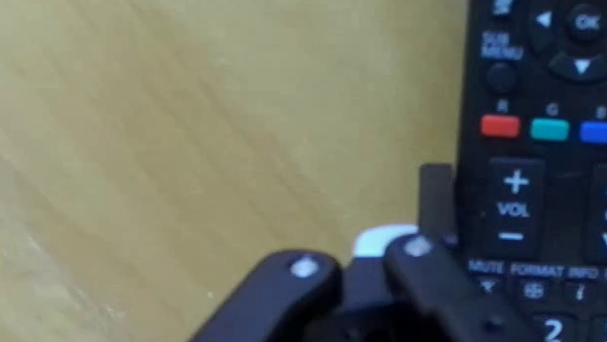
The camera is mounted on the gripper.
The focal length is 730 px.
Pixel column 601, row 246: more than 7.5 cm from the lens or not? yes
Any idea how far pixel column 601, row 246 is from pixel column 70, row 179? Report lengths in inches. 5.6 in
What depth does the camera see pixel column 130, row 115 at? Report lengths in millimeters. 203 mm
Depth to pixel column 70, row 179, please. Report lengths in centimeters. 21.2 cm
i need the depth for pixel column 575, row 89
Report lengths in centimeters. 14.7 cm
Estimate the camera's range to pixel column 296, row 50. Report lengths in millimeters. 190 mm
